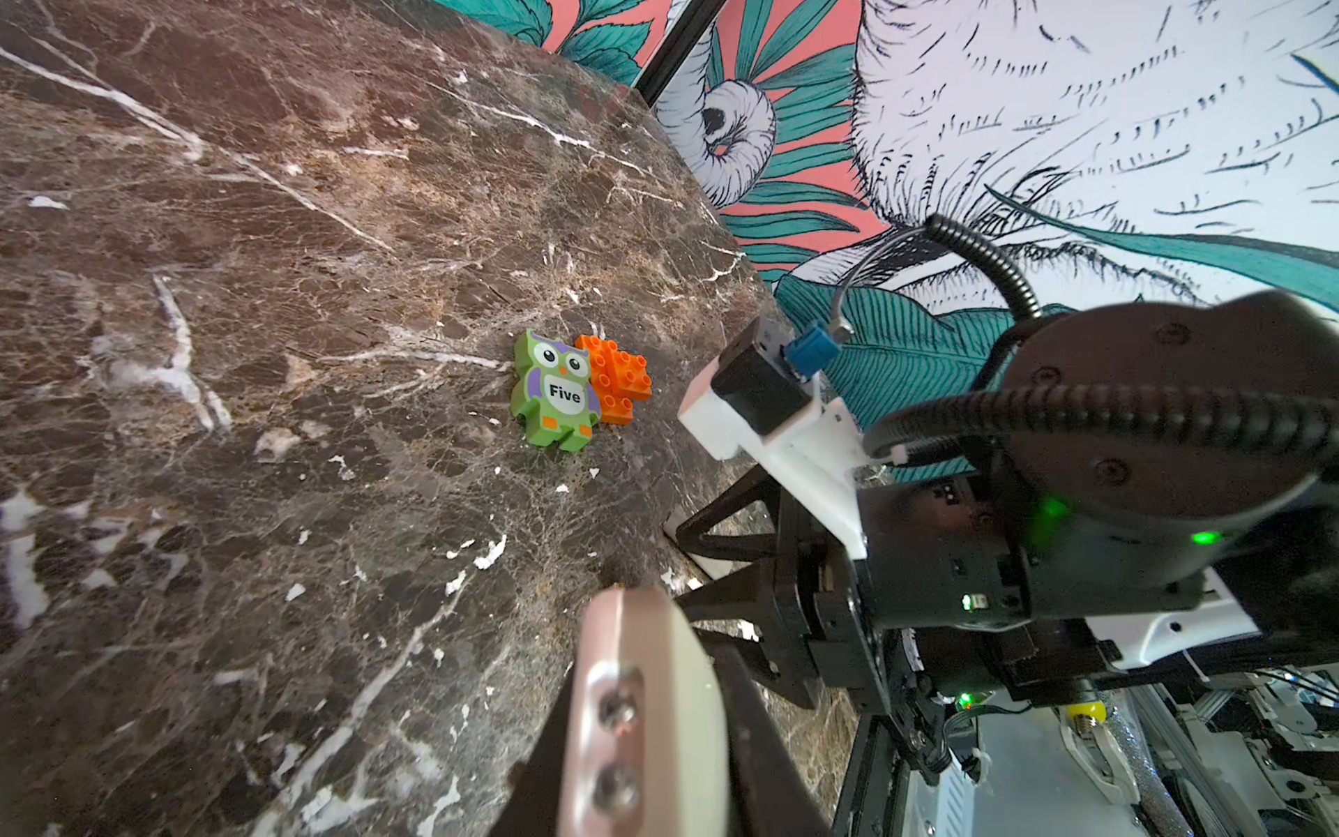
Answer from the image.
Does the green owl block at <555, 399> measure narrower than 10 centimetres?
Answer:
yes
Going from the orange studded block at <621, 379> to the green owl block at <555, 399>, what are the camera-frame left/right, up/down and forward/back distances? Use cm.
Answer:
left: 3.6 centimetres, down: 1.4 centimetres and back: 4.9 centimetres
